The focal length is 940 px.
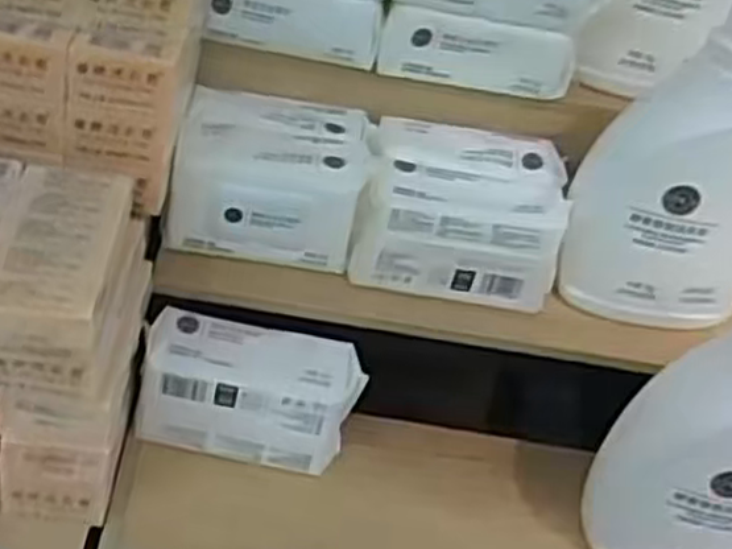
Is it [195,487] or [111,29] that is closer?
[111,29]

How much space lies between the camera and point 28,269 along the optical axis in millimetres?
650

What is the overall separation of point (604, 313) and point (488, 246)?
15.1 cm

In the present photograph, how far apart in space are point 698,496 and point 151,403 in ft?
1.52

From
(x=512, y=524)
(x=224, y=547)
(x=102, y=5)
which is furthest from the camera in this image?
(x=512, y=524)

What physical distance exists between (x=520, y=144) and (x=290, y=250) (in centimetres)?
26.4

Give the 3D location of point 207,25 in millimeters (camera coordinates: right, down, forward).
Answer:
(-157, -245, 895)

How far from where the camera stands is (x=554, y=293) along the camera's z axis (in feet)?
3.08

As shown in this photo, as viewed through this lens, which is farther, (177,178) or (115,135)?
(177,178)

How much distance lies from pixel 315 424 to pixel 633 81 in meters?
0.50

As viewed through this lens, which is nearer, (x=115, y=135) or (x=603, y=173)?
(x=115, y=135)

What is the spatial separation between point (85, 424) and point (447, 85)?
1.602ft

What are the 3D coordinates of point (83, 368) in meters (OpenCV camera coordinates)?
(-0.209, 0.069, 0.682)

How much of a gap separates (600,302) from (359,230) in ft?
0.81

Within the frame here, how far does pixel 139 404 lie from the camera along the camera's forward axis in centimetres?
84.6

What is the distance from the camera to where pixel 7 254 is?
656 mm

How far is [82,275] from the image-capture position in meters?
0.67

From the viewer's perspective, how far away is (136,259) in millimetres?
797

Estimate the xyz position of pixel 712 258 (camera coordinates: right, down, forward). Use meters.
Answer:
(0.321, -0.019, 0.919)

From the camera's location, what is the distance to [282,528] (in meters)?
0.84

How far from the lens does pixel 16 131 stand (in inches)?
29.61

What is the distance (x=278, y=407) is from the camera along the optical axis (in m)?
0.83

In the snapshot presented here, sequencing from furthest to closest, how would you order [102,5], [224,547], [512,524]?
1. [512,524]
2. [224,547]
3. [102,5]
